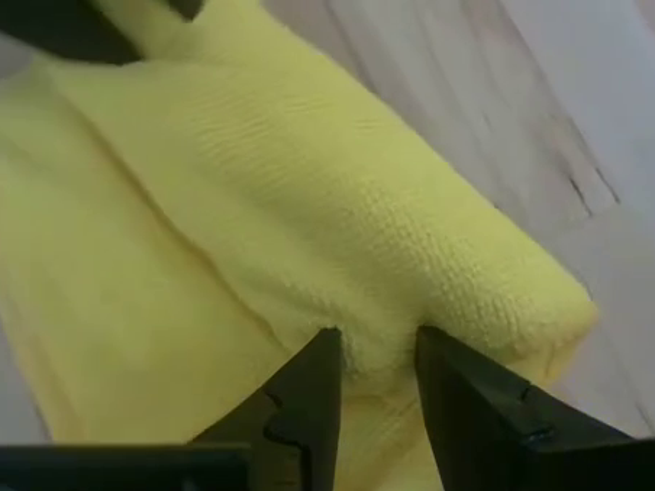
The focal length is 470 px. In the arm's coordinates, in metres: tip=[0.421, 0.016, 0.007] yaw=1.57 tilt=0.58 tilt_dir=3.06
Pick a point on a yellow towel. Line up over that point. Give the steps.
Yellow towel: at (374, 355)
Where the gripper would land: (378, 343)
Gap right in the picture: about -0.001 m
Gap up in the picture: about -0.002 m
Picture right, in the arm's axes = (cos(yaw), sin(yaw)) = (cos(1.57), sin(1.57)) = (0.001, 1.000)
Picture up, in the arm's axes = (-sin(yaw), cos(yaw)) = (-1.000, 0.001)
Move = gap right * picture right + gap up * picture up = -0.001 * (0.001, 1.000) + (-0.002) * (-1.000, 0.001) = (0.002, -0.001) m
New position = tip + move = (0.421, 0.016) + (0.002, -0.001) = (0.423, 0.015) m
Length of the move = sqrt(0.002^2 + (-0.001)^2) = 0.002 m
Lined up already (within 0.02 m)? 0.002 < 0.02, so yes
